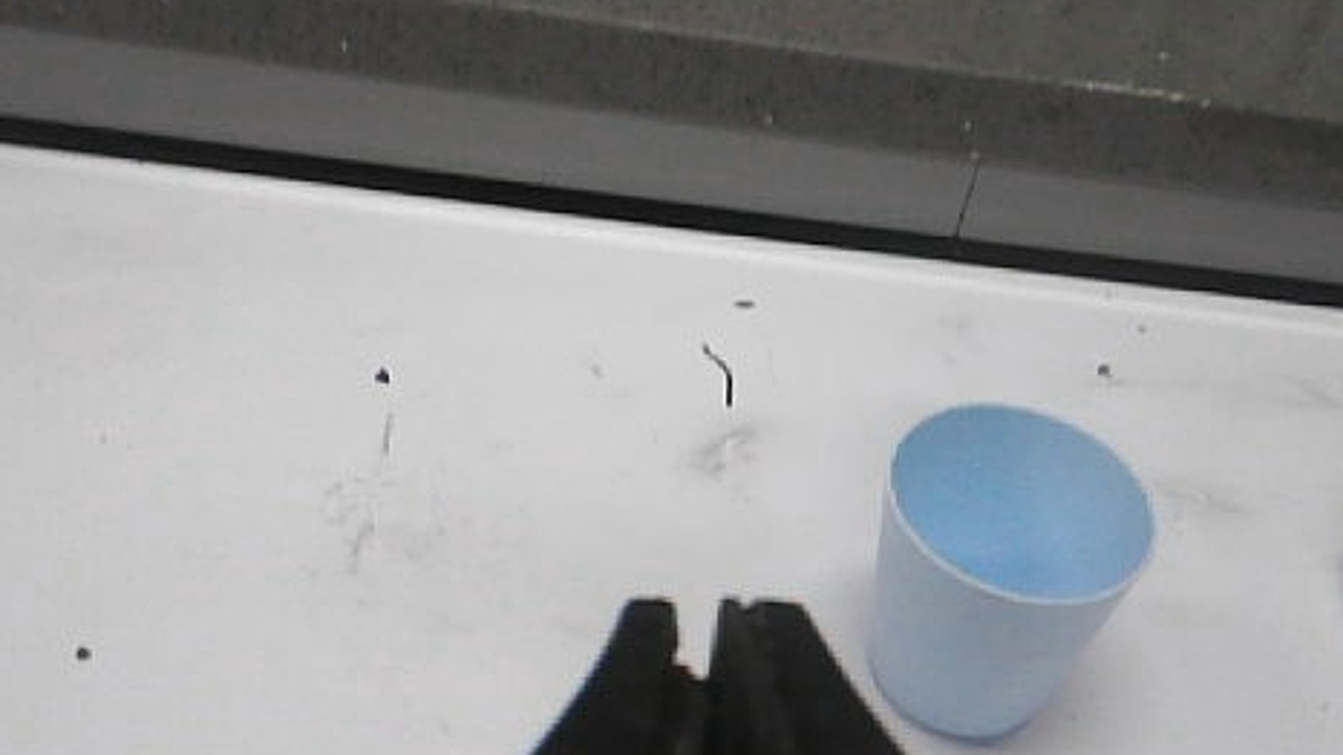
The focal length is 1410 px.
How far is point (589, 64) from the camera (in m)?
0.552
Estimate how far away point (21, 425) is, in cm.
47.9
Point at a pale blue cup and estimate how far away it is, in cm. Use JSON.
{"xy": [1018, 528], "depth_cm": 45.1}
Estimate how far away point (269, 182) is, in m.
0.591
